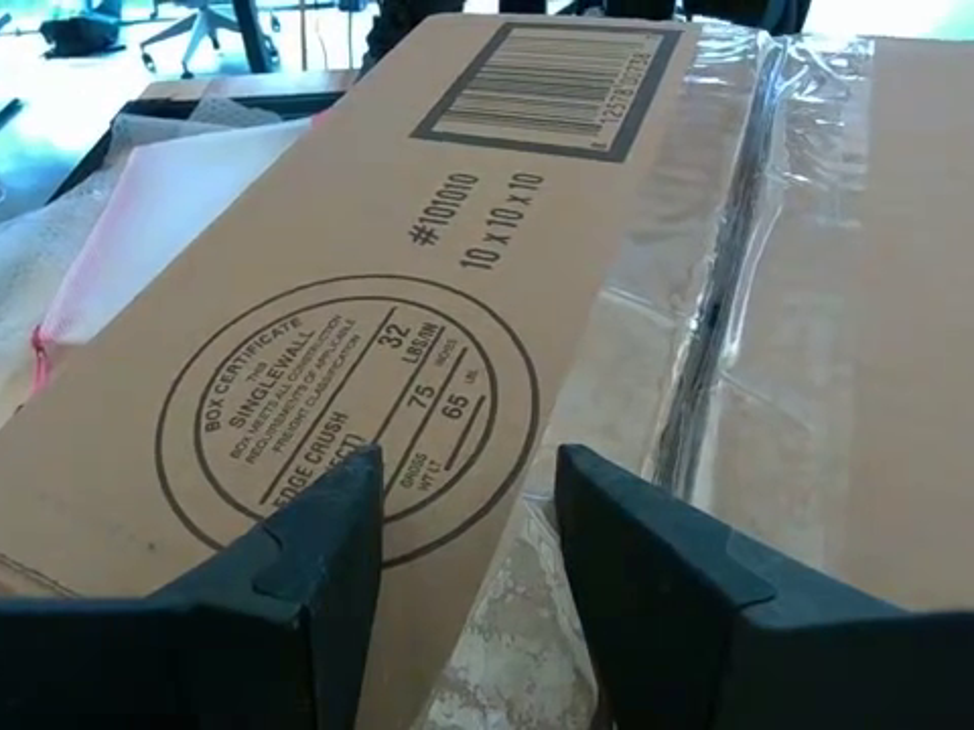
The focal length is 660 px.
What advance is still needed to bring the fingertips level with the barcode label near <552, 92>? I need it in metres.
Estimated 0.142 m.

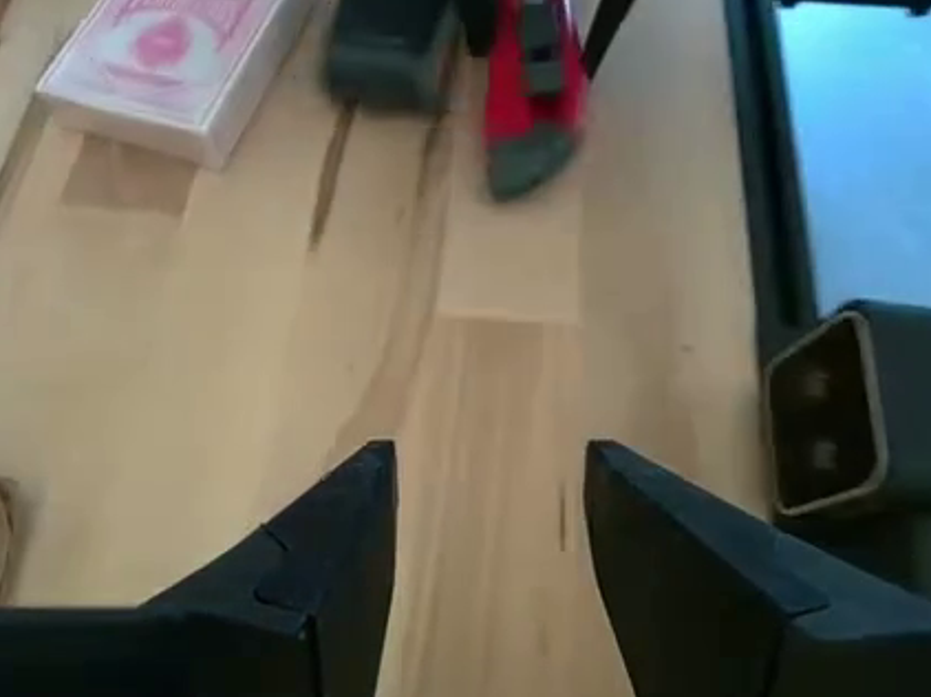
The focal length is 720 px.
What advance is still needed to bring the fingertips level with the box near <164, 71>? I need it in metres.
Estimated 0.179 m.

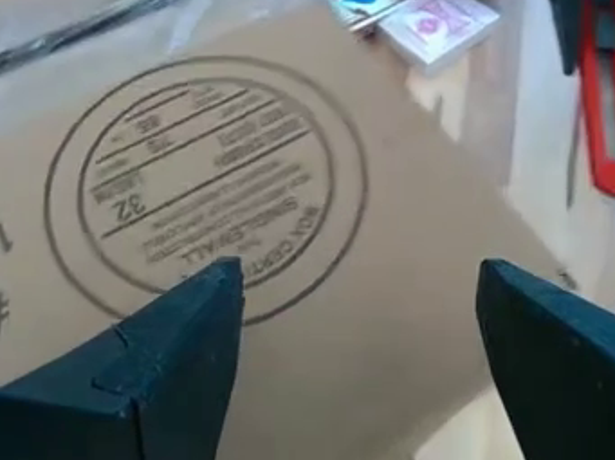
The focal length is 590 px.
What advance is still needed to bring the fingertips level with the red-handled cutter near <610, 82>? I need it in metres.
Estimated 0.215 m.

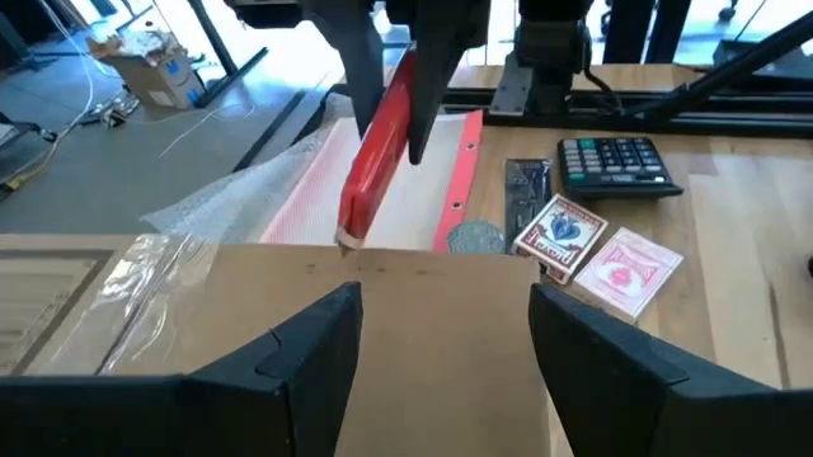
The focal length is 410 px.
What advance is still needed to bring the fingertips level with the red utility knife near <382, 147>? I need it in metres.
Estimated 0.067 m.

